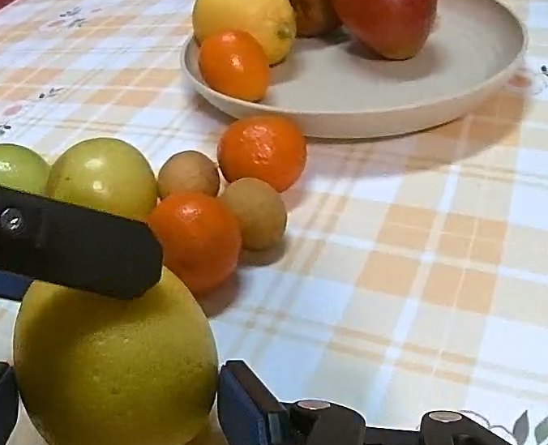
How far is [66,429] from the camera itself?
11.9cm

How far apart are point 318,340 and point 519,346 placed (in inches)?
2.64

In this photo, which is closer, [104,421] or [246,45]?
[104,421]

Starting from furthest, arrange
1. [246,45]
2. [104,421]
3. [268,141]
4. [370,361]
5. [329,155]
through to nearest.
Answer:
[246,45] → [329,155] → [268,141] → [370,361] → [104,421]

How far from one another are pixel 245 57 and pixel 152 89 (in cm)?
8.9

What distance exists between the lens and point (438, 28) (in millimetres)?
359

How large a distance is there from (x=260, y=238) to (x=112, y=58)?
25.4 centimetres

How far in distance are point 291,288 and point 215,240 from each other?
3.4cm

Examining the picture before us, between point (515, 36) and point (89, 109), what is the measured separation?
256 mm

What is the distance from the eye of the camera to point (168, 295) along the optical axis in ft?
0.431

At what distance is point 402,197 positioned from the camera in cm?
24.8

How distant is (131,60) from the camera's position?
1.342 feet

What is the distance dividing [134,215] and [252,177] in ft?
0.166

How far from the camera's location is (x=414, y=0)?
11.79 inches

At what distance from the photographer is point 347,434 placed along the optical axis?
92mm

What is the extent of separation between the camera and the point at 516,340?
18.3 centimetres

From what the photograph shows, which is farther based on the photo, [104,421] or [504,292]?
[504,292]

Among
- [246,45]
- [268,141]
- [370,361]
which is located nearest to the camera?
[370,361]

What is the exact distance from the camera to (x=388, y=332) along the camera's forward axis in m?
0.195

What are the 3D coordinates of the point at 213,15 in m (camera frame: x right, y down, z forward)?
(-0.030, -0.115, 0.325)

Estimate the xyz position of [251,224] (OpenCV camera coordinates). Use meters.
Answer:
(-0.008, 0.001, 0.223)

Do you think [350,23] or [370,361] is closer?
[370,361]

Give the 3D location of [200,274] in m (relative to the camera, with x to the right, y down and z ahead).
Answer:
(-0.025, 0.018, 0.207)
